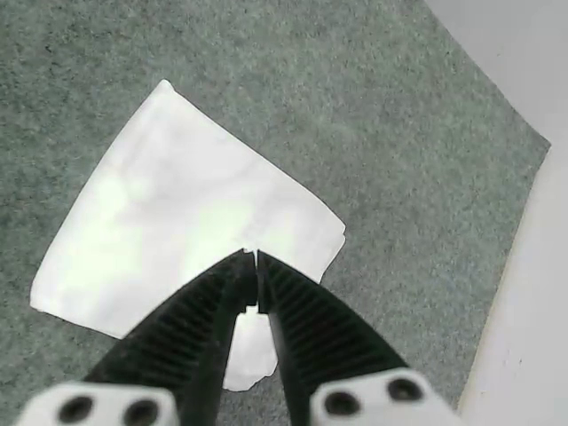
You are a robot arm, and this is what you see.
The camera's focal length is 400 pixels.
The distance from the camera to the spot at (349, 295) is 35.1 cm.
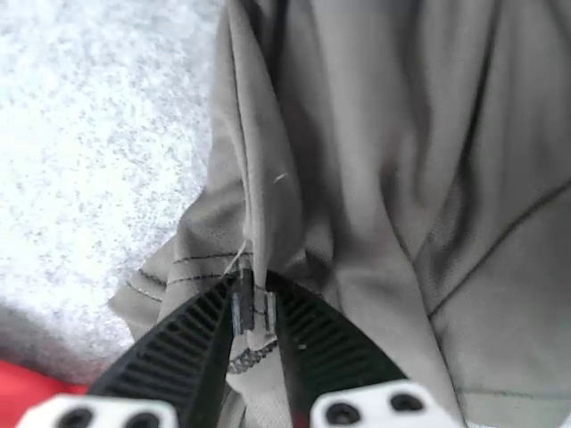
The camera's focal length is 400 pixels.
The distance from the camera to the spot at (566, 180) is 13.4 cm.
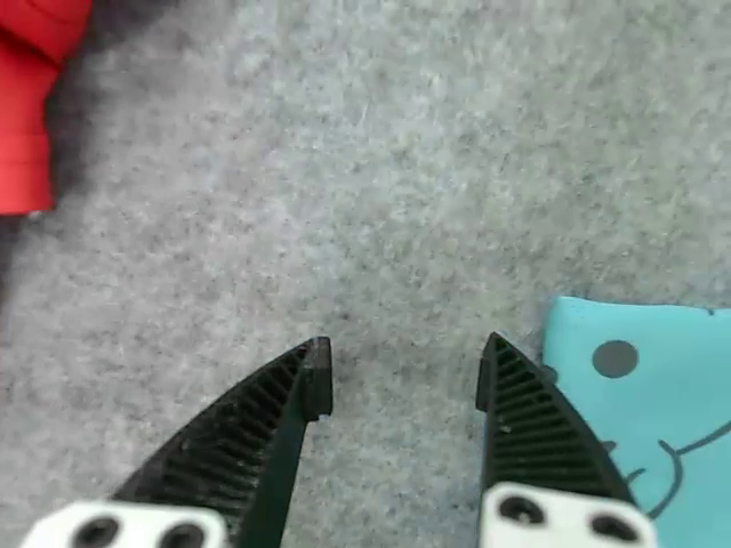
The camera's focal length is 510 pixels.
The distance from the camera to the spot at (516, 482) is 8.3 cm.
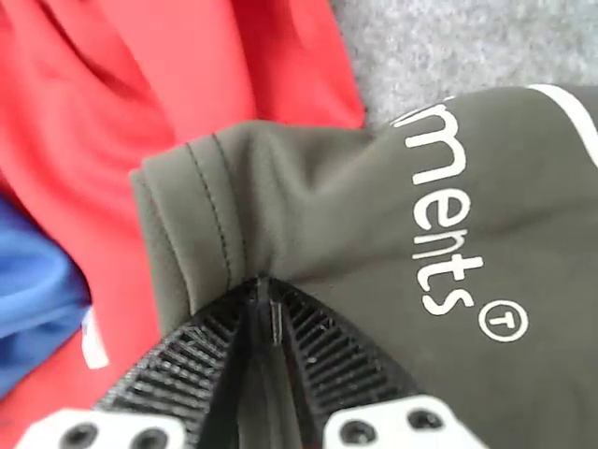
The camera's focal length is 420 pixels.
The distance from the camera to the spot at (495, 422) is 11.8 cm.
